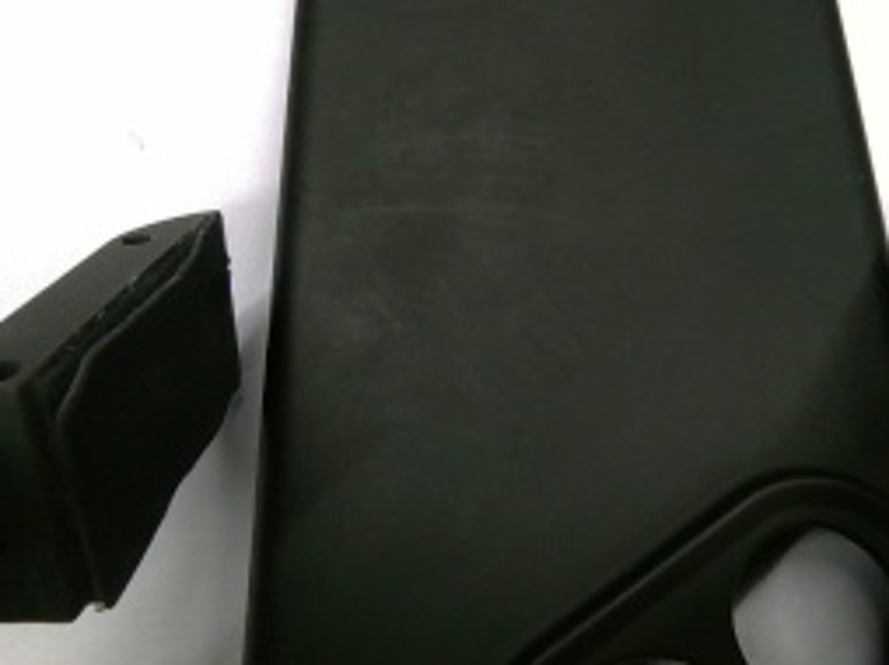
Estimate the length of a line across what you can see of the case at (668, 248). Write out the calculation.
True size ≈ 7.2 cm
Edges: (281, 248), (887, 248)
Size in pixels = 887 - 281 = 606 px
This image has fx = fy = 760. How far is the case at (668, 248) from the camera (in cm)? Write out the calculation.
Depth = focal length × true size / size in pixels = 760 × 7.2 / 606 = 9.0 cm
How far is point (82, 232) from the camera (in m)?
0.11
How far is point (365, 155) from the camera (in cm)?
9.2
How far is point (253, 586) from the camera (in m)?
0.08
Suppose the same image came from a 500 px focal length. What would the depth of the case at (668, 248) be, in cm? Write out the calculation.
Depth = focal length × true size / size in pixels = 500 × 7.2 / 606 = 5.9 cm
